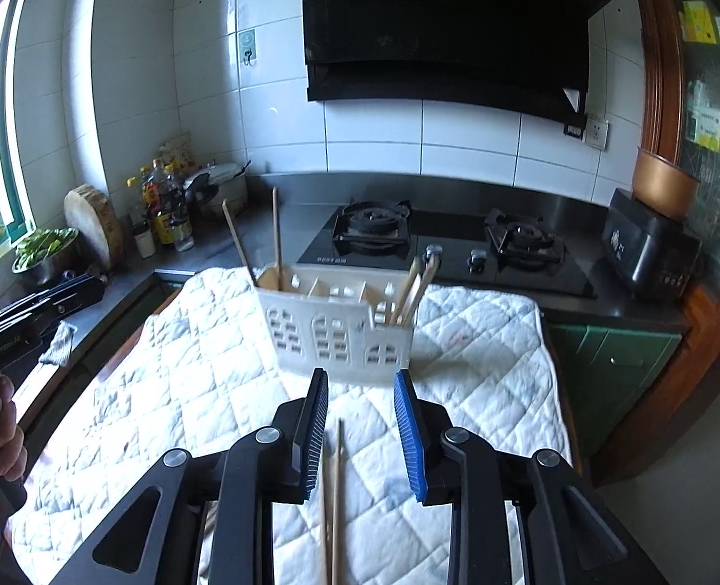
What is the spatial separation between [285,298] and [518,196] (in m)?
0.91

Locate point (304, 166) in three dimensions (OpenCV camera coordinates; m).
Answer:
(-0.202, -0.460, 1.049)

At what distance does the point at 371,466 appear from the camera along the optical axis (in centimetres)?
30.6

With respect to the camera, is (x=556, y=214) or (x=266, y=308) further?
(x=556, y=214)

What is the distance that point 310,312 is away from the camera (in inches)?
13.53

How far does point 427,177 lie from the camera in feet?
3.16

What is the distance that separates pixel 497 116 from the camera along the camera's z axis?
0.81 m

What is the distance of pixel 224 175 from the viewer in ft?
3.02

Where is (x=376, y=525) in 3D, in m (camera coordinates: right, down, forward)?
(0.018, 0.235, 0.247)

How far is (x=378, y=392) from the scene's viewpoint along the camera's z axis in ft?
1.29

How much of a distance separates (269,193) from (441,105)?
2.285 feet

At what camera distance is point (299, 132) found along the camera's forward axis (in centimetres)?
97.5

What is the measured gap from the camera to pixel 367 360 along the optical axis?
37.6cm

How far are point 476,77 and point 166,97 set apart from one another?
1149 millimetres

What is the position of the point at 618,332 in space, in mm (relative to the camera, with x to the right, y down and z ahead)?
(620, 90, 541)

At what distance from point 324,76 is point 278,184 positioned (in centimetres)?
44.0

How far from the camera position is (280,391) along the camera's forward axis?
394 millimetres

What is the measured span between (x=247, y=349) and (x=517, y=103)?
95.9 cm

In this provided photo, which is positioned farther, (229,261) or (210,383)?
(229,261)

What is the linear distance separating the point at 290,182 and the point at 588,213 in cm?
110.5

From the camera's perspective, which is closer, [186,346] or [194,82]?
[186,346]

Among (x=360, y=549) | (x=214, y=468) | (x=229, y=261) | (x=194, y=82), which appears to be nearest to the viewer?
(x=214, y=468)

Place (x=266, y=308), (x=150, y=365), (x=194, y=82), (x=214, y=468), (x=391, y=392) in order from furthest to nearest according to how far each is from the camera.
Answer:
(x=194, y=82)
(x=150, y=365)
(x=391, y=392)
(x=266, y=308)
(x=214, y=468)
